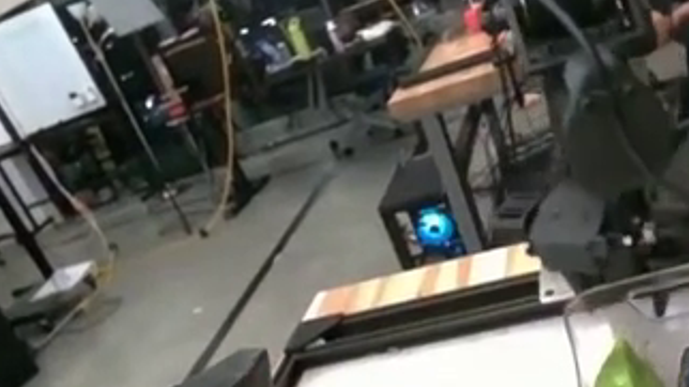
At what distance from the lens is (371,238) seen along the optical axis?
3.359 m

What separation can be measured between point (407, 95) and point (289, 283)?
4.952ft

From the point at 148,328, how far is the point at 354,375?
289.7 centimetres

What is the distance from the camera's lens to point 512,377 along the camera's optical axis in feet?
1.974

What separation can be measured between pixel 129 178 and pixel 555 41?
4.886 meters

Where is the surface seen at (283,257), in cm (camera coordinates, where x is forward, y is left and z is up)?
(358.2, 30.4, -33.4)

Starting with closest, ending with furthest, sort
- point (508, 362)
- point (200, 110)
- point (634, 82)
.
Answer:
point (634, 82) < point (508, 362) < point (200, 110)

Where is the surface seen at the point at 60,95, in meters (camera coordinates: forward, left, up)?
(4.851, 1.856, 0.634)

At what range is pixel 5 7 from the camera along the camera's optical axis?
491.6cm

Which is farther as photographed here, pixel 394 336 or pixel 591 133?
pixel 394 336

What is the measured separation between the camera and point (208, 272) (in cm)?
383.2

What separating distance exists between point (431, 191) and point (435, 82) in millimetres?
375

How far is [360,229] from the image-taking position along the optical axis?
3509 mm

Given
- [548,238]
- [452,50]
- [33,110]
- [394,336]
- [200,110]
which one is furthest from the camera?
[33,110]

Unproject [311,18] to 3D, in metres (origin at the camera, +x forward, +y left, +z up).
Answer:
(4.224, 0.181, 1.018)

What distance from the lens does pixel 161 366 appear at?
295.9 cm

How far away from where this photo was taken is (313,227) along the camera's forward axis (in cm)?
383.5

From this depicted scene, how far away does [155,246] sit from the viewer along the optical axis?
4.714m

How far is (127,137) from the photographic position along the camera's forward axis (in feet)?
16.166

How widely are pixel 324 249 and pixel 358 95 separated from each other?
161.0 centimetres

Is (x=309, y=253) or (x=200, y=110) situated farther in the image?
(x=200, y=110)

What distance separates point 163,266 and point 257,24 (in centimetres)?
155.9

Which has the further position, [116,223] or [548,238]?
[116,223]
